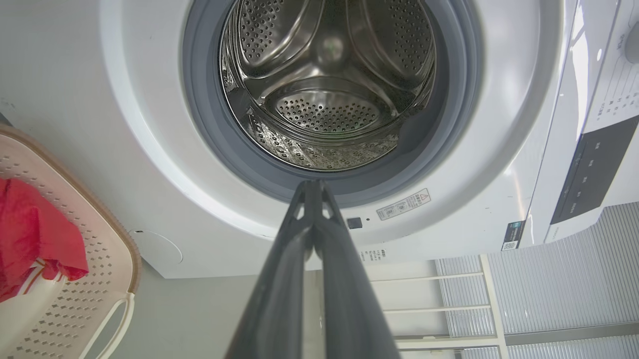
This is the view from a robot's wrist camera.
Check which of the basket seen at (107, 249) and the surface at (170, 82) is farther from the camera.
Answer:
basket seen at (107, 249)
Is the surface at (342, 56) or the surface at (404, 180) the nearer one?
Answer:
surface at (404, 180)
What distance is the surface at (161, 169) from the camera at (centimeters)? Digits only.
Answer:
35.9
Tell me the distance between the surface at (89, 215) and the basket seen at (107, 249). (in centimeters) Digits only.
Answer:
6.3
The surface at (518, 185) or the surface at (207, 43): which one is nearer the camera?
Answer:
surface at (207, 43)
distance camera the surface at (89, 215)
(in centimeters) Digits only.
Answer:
34.5
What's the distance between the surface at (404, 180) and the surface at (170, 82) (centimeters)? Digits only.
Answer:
33.5
